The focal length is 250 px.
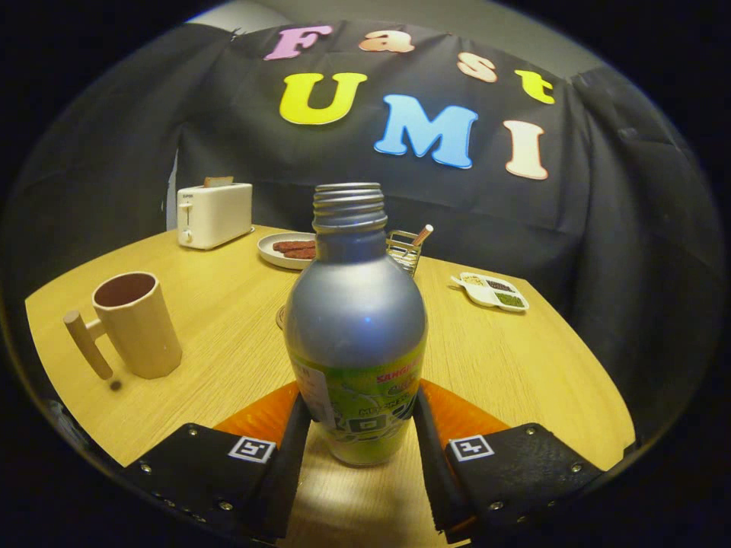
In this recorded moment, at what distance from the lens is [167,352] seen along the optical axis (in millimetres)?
182

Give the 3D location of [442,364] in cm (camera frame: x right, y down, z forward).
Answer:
(9.2, 12.3, 26.7)

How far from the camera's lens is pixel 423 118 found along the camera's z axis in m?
0.64

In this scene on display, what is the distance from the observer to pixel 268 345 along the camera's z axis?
0.855ft

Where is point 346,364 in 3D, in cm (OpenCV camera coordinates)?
(-0.7, 3.7, 8.3)

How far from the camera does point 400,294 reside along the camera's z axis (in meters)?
0.09

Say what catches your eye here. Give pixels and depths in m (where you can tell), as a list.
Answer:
- bottle [355, 327]: 0.082 m
- cup [135, 323]
- plate [267, 252]
- toaster [214, 215]: 0.510 m
- bench [518, 358]: 0.282 m

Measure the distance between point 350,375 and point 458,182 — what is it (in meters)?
0.78

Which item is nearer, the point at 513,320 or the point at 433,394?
the point at 433,394

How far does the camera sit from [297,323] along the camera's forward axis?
0.09 metres

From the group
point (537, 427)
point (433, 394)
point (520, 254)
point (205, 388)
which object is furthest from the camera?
point (520, 254)

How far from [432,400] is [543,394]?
0.22 meters

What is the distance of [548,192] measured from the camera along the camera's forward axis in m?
0.62

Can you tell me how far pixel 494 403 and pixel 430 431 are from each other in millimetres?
181

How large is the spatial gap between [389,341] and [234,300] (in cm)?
33.4

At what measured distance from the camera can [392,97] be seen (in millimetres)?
631

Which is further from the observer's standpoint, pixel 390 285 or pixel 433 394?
pixel 433 394

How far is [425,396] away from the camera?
116 mm
